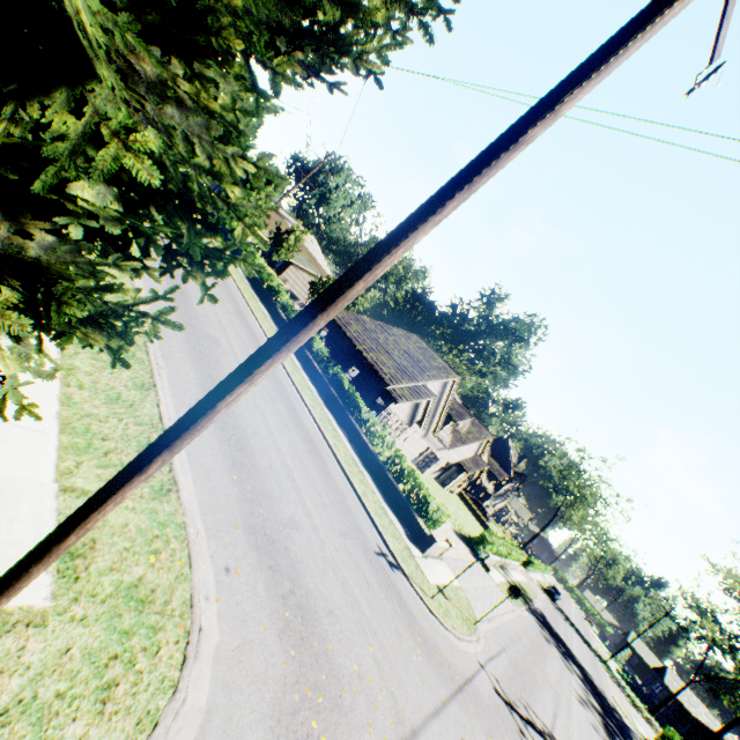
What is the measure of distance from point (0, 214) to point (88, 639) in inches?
163

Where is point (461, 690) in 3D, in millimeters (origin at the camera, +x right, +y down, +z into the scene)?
(2504, 8740, 10078)

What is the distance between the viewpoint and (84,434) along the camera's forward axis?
5.67 metres

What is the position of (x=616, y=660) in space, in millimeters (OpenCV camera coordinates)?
(45494, 53591, 68188)

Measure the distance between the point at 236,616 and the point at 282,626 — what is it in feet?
3.43

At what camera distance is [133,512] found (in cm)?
538

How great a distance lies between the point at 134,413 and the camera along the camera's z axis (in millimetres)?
6965

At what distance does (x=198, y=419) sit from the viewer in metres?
2.95

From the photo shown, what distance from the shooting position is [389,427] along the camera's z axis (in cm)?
2802

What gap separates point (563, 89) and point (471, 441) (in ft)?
122

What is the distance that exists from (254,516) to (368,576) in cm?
431

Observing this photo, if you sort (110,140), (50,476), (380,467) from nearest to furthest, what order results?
(110,140) → (50,476) → (380,467)

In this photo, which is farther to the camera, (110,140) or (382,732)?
(382,732)

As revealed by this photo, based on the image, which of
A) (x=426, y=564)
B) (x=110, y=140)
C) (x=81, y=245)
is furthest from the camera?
(x=426, y=564)

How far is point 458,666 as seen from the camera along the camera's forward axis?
11000 mm

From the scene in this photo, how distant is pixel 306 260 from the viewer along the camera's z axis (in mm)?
62469

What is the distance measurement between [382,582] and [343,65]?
38.5 ft

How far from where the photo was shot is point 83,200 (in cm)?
326

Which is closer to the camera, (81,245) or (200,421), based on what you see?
(200,421)

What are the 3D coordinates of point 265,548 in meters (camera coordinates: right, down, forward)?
(-2.12, 3.62, 7.49)

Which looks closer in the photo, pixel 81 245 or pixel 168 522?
pixel 81 245

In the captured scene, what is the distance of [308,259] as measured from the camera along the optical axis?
210 feet

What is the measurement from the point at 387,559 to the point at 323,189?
265 feet
